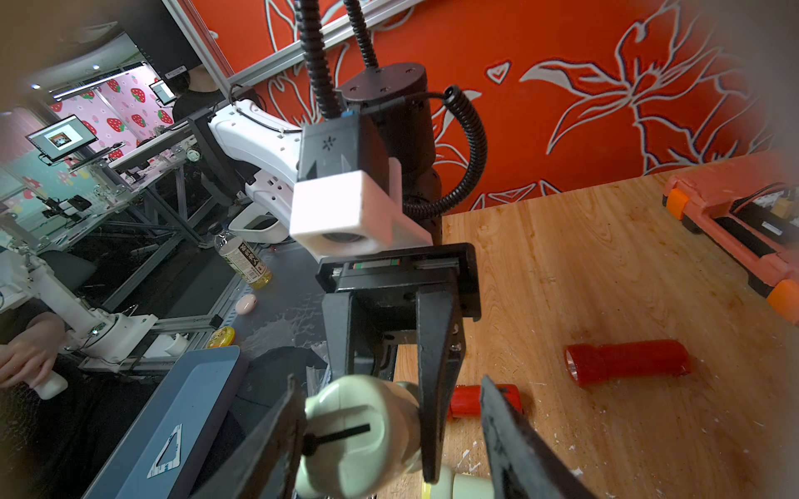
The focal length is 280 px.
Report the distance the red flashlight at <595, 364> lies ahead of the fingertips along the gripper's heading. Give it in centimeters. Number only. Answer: 18.0
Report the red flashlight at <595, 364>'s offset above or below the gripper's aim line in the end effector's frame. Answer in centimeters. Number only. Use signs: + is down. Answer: +18.5
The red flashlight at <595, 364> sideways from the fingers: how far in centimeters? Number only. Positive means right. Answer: +24.5
